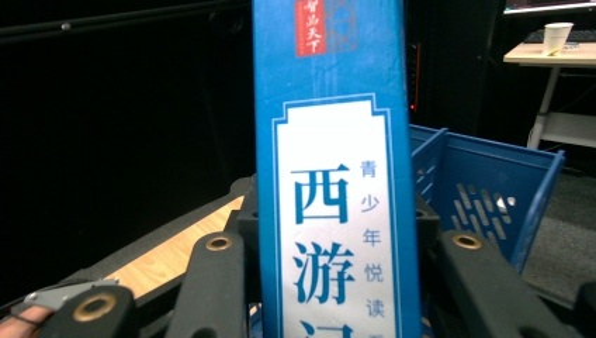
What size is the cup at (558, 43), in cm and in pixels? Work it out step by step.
Physical span ≈ 10.8 cm
Edge pixels: (558, 23), (558, 54)
Apparent span = 54 − 23 = 31 px
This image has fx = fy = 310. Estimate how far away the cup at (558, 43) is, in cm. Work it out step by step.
Depth = focal length × physical span ÷ apparent span = 310 × 10.8 ÷ 31 = 108.0 cm
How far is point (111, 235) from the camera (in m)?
1.281
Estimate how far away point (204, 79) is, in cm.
138.4
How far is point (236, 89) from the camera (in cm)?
153.4
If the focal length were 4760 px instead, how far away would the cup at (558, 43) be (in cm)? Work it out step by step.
Depth = focal length × physical span ÷ apparent span = 4760 × 10.8 ÷ 31 = 1658.3 cm
